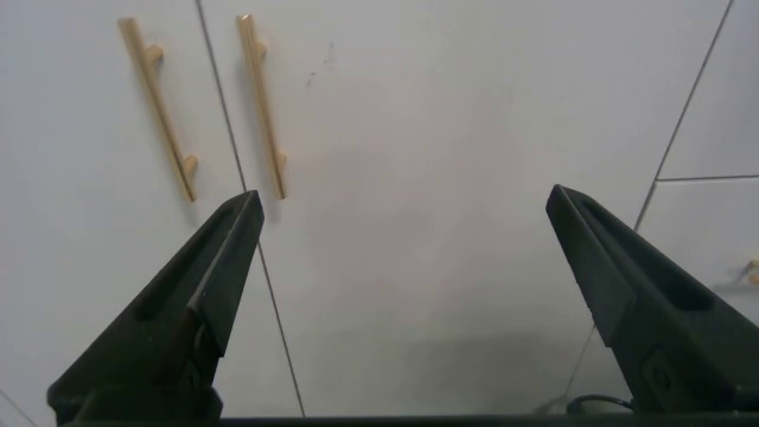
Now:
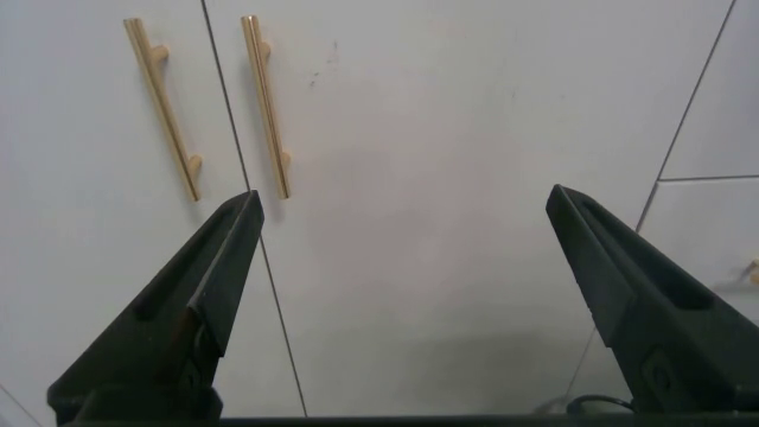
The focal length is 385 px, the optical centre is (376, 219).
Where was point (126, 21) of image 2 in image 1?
[120, 21]
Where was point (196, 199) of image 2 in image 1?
[192, 200]
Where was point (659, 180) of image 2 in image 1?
[657, 180]
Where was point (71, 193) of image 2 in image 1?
[67, 194]
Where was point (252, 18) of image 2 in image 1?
[247, 17]
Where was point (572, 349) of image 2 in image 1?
[570, 349]
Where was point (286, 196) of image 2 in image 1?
[282, 196]
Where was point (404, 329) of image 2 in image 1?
[403, 329]
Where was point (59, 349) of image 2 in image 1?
[56, 350]
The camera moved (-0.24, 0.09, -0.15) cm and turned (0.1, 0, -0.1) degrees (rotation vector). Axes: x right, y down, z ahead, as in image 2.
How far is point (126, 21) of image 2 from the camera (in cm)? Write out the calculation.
Same point in image 1: (120, 21)
Lens distortion: small
With the camera's turn undone = (120, 21) rotated by (-0.1, 0, 0.1) degrees = (121, 21)
Disparity in x = 121 - 126 = -5 px, too small to triangulate
Depth ≈ 24.0 cm
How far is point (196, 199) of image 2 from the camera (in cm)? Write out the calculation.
Same point in image 1: (192, 200)
Lens distortion: small
With the camera's turn undone = (192, 200) rotated by (-0.1, 0, 0.1) degrees = (192, 200)
Disparity in x = 192 - 196 = -4 px, too small to triangulate
Depth ≈ 32.4 cm
